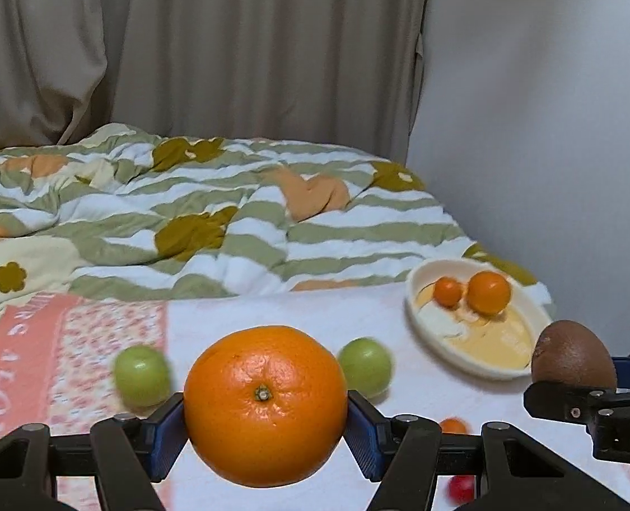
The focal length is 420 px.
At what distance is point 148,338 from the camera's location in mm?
382

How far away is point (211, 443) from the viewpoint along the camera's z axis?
0.116 metres

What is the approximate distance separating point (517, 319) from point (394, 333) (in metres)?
0.188

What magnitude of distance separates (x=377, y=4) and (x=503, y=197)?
81.0cm

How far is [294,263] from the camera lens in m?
0.861

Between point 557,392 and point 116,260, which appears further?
point 116,260

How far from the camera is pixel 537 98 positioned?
0.940m

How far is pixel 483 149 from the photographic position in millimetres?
1171

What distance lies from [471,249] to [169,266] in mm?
656

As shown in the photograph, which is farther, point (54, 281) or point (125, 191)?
point (125, 191)

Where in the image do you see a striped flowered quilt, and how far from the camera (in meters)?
(134, 213), 0.860 meters

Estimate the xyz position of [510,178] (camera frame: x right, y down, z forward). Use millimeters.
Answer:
(553, -228, 1082)

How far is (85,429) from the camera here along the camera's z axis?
28.4cm

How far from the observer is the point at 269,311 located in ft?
1.466

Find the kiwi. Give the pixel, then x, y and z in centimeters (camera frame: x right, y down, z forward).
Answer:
(574, 356), at (13.0, 4.5, 17.4)

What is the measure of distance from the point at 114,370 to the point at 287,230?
651 millimetres

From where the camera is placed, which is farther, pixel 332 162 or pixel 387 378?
pixel 332 162

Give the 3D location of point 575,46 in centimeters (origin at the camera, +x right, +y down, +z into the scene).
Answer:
(64.3, -52.5, 78.1)

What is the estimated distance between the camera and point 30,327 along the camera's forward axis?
0.351 m
